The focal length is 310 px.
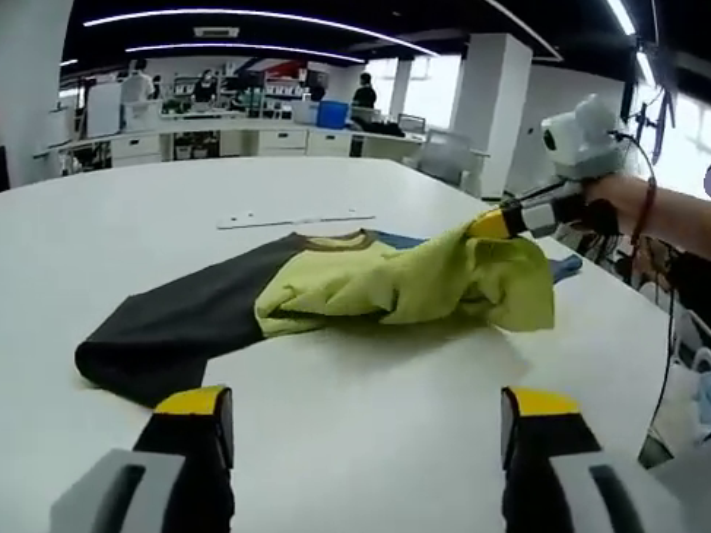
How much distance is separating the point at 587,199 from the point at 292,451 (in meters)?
0.33

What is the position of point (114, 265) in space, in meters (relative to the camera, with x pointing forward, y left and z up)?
(0.320, 0.324, 0.000)

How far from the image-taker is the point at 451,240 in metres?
0.29

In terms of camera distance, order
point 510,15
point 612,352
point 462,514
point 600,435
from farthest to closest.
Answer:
1. point 510,15
2. point 612,352
3. point 600,435
4. point 462,514

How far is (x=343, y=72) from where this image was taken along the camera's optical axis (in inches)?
239.34

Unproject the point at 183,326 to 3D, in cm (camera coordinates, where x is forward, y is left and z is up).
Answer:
(25.1, 16.0, -5.6)

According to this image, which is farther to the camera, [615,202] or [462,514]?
[615,202]

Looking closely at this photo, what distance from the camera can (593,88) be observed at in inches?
125.62

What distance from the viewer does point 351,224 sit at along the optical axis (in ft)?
1.78

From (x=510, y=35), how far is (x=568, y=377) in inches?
196.35

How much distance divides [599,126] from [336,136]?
2451 millimetres

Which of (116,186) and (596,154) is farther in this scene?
(116,186)

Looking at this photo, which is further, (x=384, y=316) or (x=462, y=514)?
(x=384, y=316)

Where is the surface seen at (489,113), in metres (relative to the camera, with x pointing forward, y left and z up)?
(3.762, -1.938, 2.218)

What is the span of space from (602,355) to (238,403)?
0.42 m

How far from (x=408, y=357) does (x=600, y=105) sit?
0.992ft

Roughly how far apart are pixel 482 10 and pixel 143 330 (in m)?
4.76

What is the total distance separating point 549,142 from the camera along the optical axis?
24.5 centimetres

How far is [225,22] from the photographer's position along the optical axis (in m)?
4.02

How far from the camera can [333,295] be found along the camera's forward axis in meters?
0.30

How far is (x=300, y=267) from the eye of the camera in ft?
1.25

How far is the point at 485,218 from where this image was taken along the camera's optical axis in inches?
11.21

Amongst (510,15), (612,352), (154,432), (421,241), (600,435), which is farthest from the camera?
(510,15)
